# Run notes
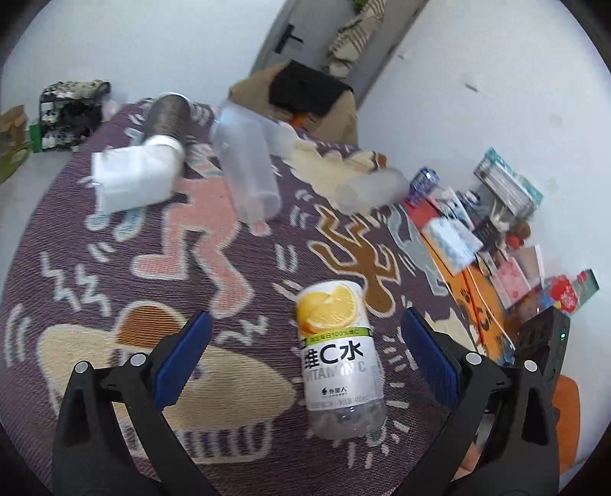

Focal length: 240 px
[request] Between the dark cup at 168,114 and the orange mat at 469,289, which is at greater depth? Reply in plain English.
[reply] The orange mat is the more distant one.
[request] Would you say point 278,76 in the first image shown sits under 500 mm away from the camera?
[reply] Nope
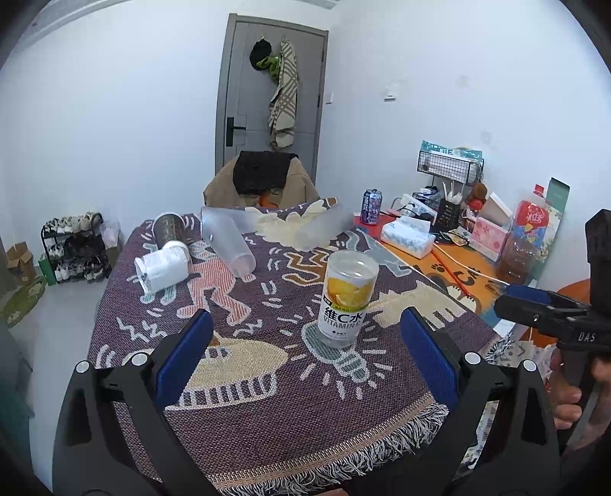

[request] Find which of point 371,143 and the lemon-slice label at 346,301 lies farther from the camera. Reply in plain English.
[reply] I'd go with point 371,143.
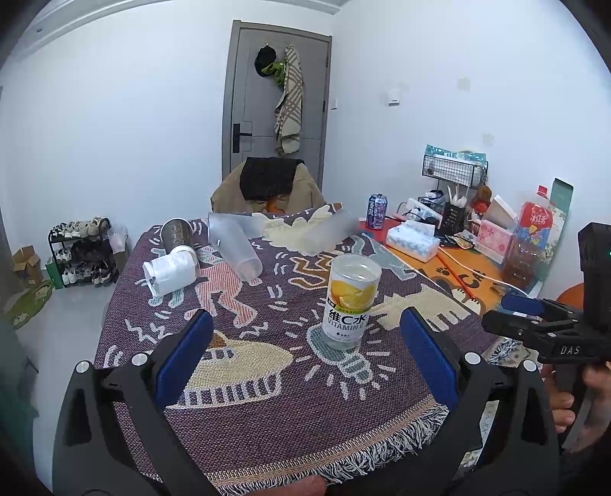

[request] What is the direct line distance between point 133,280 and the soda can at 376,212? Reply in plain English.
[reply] Around 727 mm.
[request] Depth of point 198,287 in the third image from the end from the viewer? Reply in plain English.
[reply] It's 204 mm away.
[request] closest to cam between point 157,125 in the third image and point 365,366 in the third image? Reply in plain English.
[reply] The nearer one is point 365,366 in the third image.
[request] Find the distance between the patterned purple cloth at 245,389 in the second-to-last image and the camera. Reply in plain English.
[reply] About 240 mm.
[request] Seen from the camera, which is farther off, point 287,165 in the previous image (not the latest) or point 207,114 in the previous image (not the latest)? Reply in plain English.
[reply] Farther: point 207,114 in the previous image (not the latest)
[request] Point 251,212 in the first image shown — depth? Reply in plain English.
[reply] That's 273 mm.
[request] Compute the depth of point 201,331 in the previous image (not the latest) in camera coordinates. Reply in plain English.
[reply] Its depth is about 98 mm.
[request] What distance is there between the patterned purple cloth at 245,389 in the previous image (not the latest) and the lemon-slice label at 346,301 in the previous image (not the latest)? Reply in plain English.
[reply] Looks like 165 mm.
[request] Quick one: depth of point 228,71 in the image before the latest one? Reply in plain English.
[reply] I'd estimate 1387 mm.
